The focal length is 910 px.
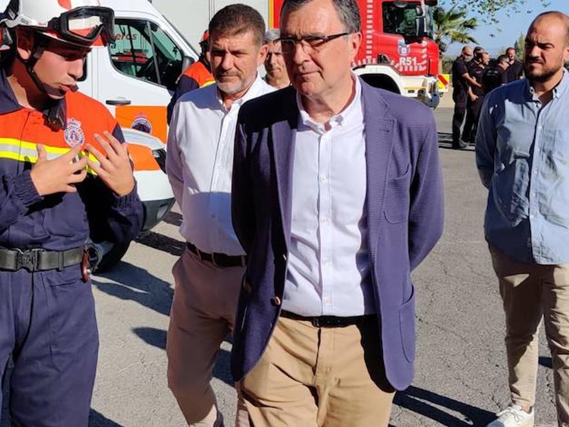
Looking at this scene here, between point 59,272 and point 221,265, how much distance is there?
88cm

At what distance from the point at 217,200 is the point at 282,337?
940 mm

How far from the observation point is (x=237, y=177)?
2.81 m

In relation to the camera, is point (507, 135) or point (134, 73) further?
point (134, 73)

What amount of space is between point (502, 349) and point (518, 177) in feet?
6.47

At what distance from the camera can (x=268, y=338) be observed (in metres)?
2.65

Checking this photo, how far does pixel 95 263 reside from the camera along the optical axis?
341cm

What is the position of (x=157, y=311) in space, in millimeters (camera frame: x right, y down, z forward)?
(-919, 703, 6530)

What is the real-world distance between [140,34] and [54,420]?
325 inches

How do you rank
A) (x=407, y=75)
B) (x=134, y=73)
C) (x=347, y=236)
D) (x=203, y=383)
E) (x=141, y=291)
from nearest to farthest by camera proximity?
(x=347, y=236), (x=203, y=383), (x=141, y=291), (x=134, y=73), (x=407, y=75)

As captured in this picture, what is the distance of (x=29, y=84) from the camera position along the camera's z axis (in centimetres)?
270

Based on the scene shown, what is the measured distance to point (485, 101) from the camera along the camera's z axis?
14.8ft

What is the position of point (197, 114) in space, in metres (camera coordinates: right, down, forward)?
(-0.34, -0.39, 3.59)

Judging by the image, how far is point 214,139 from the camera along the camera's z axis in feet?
11.6

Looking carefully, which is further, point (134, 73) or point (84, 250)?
point (134, 73)

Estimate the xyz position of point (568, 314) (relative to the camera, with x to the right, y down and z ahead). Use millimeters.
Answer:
(1238, 439, 4017)

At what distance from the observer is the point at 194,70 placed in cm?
694

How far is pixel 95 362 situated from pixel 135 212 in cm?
49

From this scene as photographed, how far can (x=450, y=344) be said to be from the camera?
19.2 feet

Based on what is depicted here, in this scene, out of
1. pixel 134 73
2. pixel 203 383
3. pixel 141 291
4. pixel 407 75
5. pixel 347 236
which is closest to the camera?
pixel 347 236

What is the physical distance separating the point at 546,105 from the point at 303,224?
6.20ft

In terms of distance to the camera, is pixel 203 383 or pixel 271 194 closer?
pixel 271 194

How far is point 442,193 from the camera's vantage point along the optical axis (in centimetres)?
276
